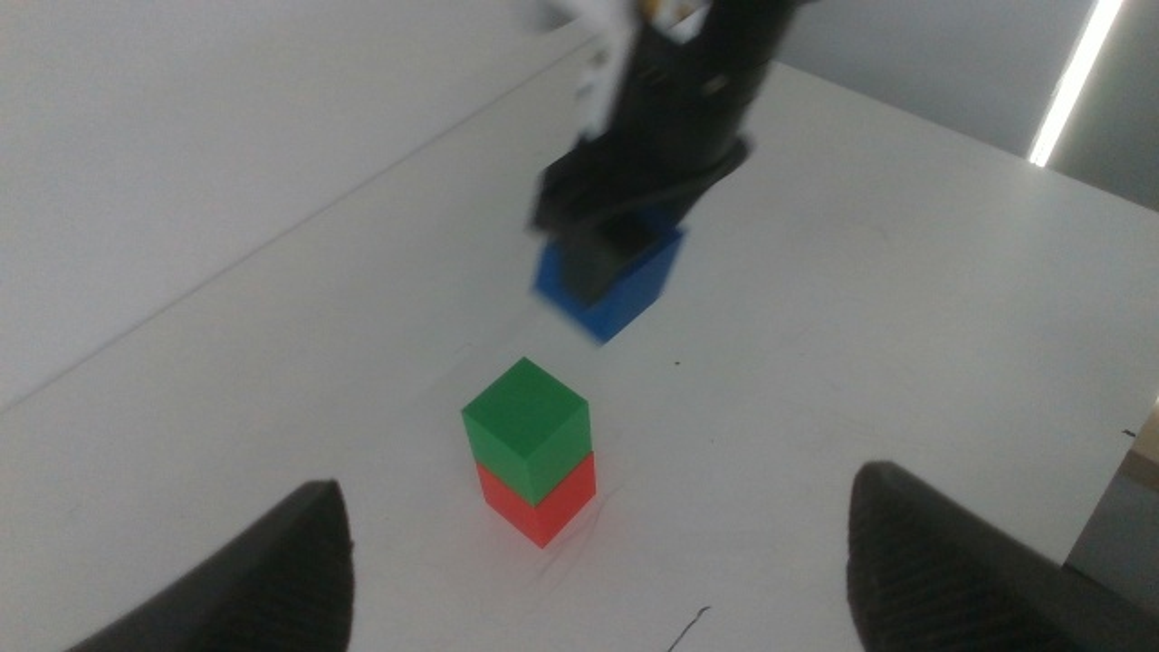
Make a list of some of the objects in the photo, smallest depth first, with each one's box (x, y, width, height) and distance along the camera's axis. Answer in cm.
- green cube: [462, 359, 130, 146]; 44.2 cm
- red cube: [476, 453, 120, 94]; 49.2 cm

